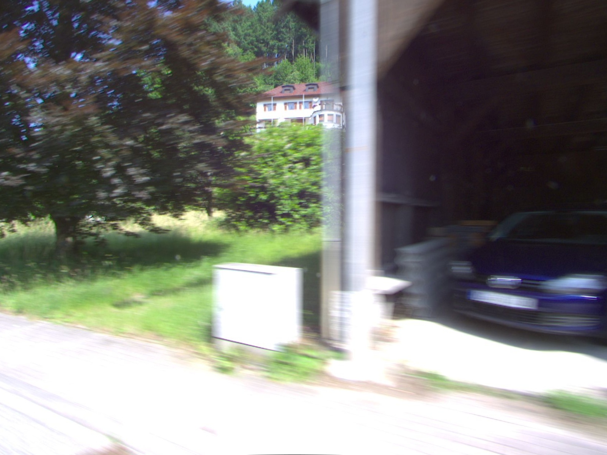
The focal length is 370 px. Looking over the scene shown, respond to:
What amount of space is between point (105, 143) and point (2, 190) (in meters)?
2.17

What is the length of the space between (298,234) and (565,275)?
11076mm

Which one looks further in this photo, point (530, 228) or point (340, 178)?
point (530, 228)

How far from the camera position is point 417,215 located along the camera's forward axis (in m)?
6.89

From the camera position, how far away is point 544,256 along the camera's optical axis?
13.6 ft

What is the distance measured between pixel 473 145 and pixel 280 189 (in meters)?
7.36

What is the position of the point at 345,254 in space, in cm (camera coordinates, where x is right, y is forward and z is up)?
(44, 401, -28)

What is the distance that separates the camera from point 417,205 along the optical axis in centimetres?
637

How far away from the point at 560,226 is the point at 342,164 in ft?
12.9

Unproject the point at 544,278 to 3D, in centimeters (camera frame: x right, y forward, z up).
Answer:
(242, 381, -49)

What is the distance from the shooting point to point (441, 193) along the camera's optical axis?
7.82 metres

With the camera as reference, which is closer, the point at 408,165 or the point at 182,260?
the point at 408,165

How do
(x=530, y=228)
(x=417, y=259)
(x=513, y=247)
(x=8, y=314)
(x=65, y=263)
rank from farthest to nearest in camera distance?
(x=65, y=263)
(x=8, y=314)
(x=530, y=228)
(x=417, y=259)
(x=513, y=247)

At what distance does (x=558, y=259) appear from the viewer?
4.02 meters

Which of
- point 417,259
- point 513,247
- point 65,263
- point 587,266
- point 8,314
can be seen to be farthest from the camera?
point 65,263

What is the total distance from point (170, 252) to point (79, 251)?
103 inches

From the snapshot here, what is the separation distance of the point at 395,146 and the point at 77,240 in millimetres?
8091

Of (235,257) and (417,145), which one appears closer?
(417,145)

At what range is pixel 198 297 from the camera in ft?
17.9

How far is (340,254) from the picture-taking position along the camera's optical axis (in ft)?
13.3

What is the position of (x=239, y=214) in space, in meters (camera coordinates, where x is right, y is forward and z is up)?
(-2.97, 17.14, 0.58)

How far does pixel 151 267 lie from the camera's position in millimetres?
9335

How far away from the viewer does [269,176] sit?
16209mm
